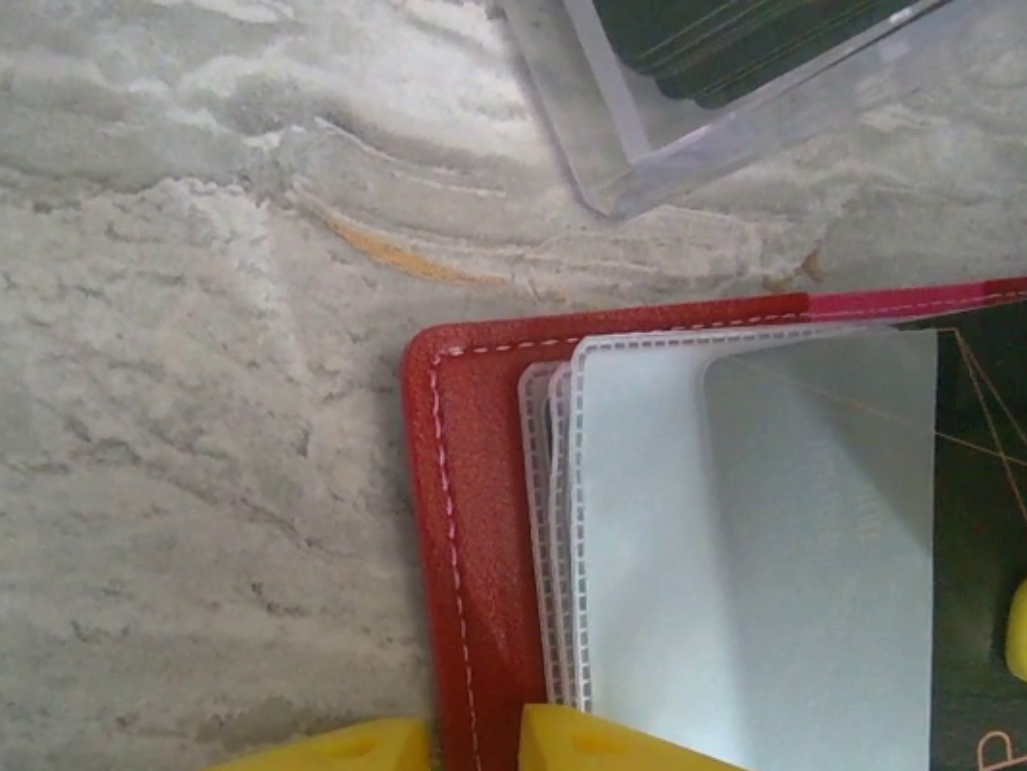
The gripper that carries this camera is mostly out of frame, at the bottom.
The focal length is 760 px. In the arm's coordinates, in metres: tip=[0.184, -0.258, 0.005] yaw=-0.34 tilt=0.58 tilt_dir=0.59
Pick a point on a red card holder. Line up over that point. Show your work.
Red card holder: pixel (462, 370)
Where the gripper would land: (468, 746)
Offset right in the image: about -0.001 m
Offset up in the image: about 0.046 m
Image right, in the arm's axes = (cos(yaw), sin(yaw)) = (cos(-0.34), sin(-0.34)) = (0.943, -0.333)
Image up, in the arm's axes = (-sin(yaw), cos(yaw)) = (0.333, 0.943)
Move = offset right * image right + offset up * image up = -0.001 * (0.943, -0.333) + 0.046 * (0.333, 0.943) = (0.014, 0.044) m
Target = tip + move = (0.184, -0.258) + (0.014, 0.044) = (0.198, -0.214) m
Distance to move = sqrt(0.014^2 + 0.044^2) = 0.046 m
Lined up before moving (within 0.02 m)? 0.046 >= 0.02, so no
